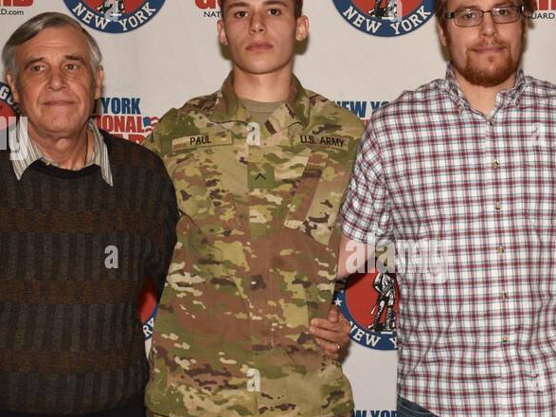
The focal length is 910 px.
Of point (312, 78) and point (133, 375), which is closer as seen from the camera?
point (133, 375)

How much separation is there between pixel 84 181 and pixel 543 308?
1168 millimetres

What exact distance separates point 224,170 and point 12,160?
0.52m

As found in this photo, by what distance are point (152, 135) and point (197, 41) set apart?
0.78 metres

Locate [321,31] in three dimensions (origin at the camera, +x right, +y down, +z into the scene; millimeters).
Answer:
(159, -618, 3288)

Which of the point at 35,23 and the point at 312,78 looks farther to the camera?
the point at 312,78

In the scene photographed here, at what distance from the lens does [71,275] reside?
2175mm

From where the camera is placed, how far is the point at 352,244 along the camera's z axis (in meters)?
2.46

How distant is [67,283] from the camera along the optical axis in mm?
2172

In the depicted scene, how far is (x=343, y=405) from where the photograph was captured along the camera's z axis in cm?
240

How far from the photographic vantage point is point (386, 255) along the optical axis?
105 inches

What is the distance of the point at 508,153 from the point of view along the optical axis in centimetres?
230

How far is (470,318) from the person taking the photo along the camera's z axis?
2.25m

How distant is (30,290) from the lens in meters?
2.17

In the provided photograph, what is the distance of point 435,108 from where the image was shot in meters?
2.38

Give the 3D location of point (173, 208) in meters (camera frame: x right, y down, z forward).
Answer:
(-0.27, 0.00, 2.44)

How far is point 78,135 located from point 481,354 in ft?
3.67

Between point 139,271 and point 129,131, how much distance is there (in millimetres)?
1138

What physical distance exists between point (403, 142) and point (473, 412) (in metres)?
0.72

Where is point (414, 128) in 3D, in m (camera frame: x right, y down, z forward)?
(0.35, -0.21, 2.37)

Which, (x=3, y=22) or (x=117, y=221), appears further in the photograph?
(x=3, y=22)
